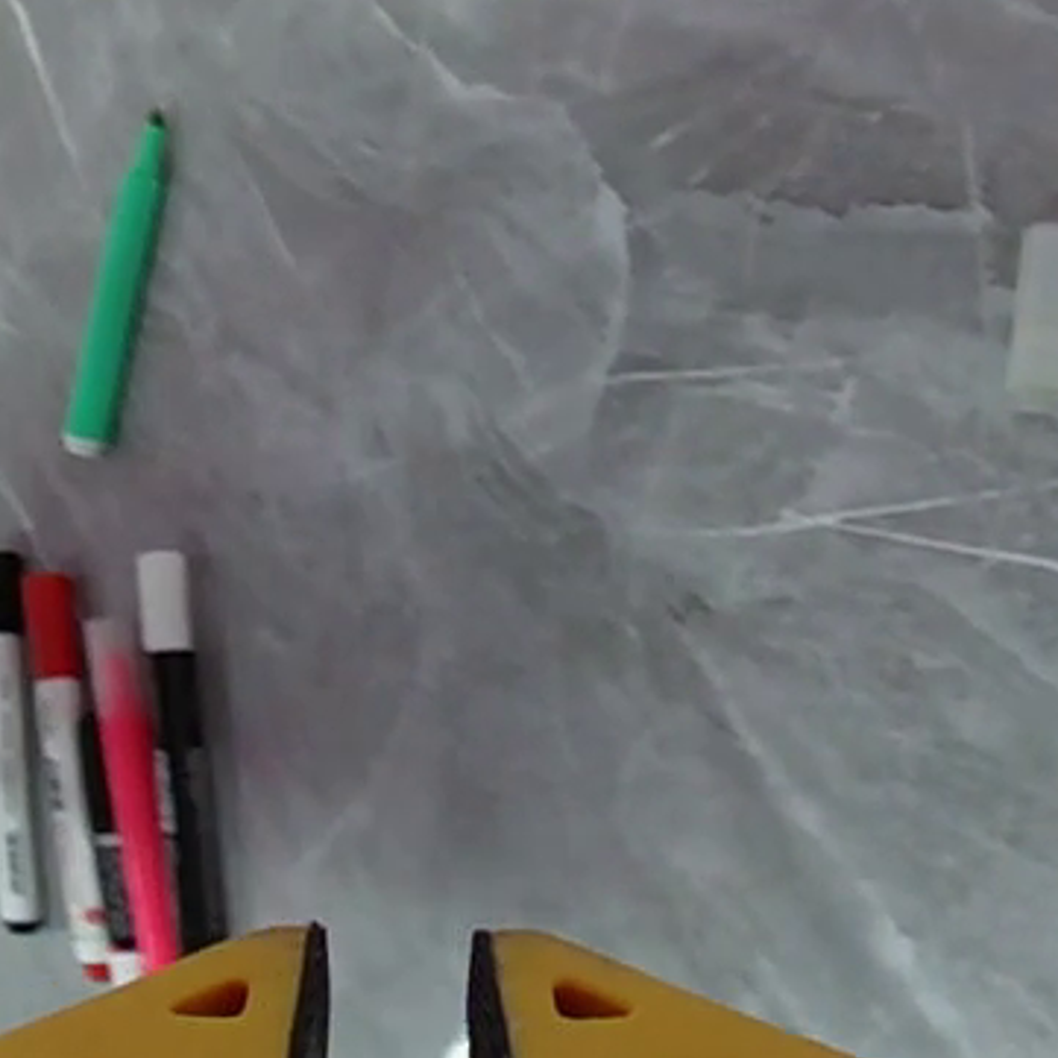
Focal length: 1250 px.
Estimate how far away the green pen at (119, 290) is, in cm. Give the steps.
Physical size ≈ 12.2 cm
Opposite edges: (85, 454), (156, 113)
Size in pixels = √((156 − 85)² + (454 − 113)²) = 348 px
Depth = focal length × physical size / size in pixels = 1250 × 12.2 / 348 = 43.8 cm
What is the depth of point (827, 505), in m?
0.273
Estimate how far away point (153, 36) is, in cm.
45.6
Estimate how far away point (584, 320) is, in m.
0.323
